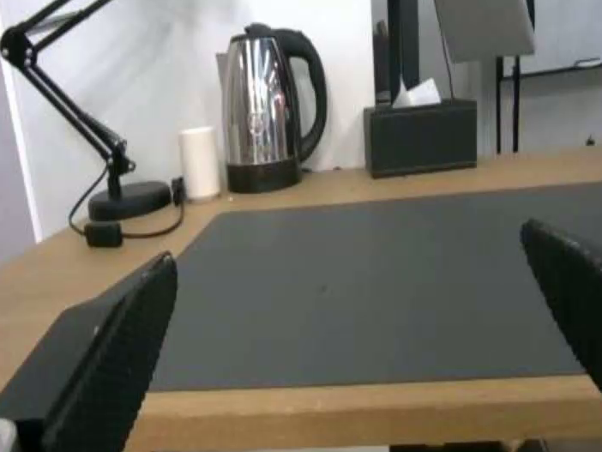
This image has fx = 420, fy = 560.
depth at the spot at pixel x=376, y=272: 40.4 cm
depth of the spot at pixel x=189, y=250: 52.4 cm
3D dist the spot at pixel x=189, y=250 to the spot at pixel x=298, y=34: 42.3 cm
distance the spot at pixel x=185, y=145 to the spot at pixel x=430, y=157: 44.9 cm
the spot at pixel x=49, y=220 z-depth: 102.3 cm
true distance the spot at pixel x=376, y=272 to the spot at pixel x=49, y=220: 92.5 cm
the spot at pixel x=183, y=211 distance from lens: 71.3 cm
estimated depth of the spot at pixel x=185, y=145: 74.5 cm
